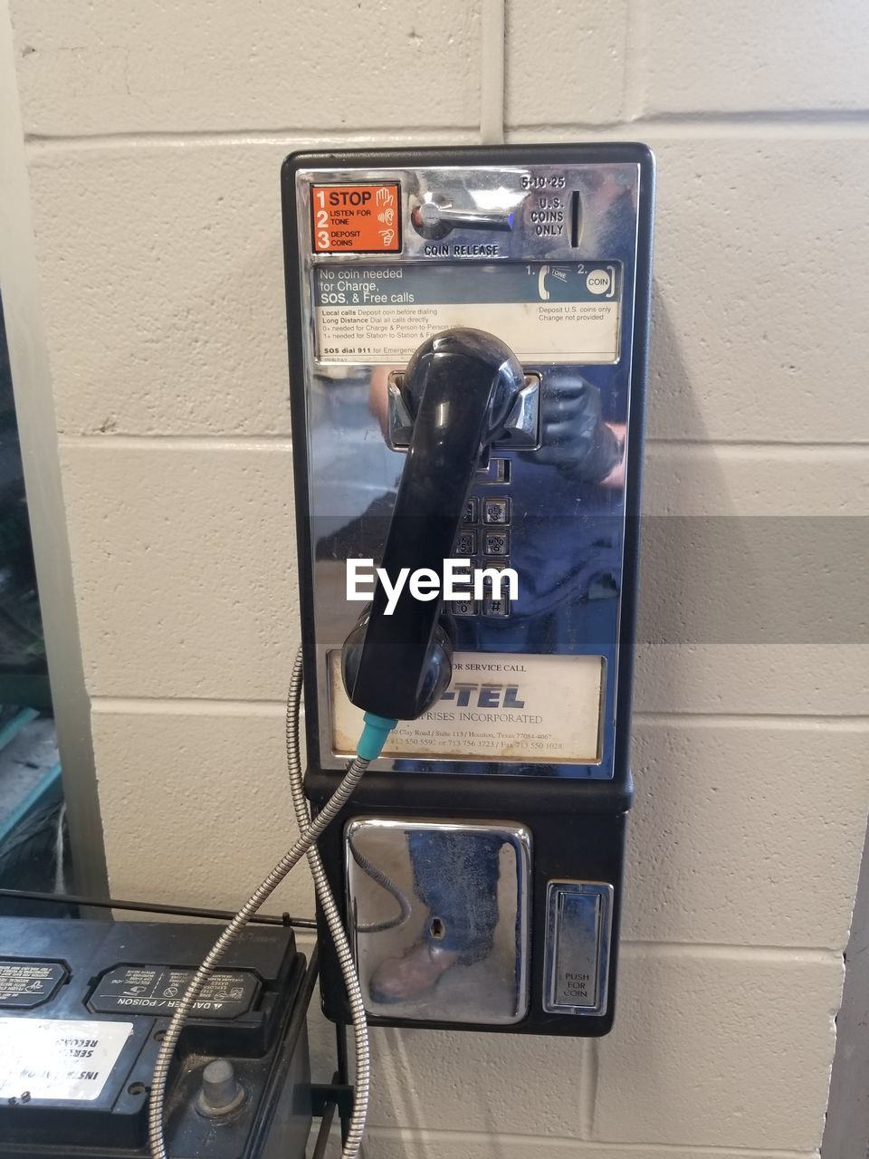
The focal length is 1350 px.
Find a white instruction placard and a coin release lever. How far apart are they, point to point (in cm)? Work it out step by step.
White instruction placard: at (472, 301), depth ≈ 77.2 cm
Coin release lever: at (456, 219), depth ≈ 75.8 cm
Gap in the image plane ≈ 4.4 cm
Depth gap = 77.2 - 75.8 = 1.4 cm
Total distance = √(gap in the image plane² + depth gap²) = √(4.4² + 1.4²) = 4.6 cm
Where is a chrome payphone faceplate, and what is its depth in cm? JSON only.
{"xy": [518, 499], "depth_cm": 79.2}
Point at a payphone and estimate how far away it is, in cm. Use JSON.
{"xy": [471, 561], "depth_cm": 79.9}
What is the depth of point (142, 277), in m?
0.894
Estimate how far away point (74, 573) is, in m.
0.956
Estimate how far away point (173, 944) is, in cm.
90.9
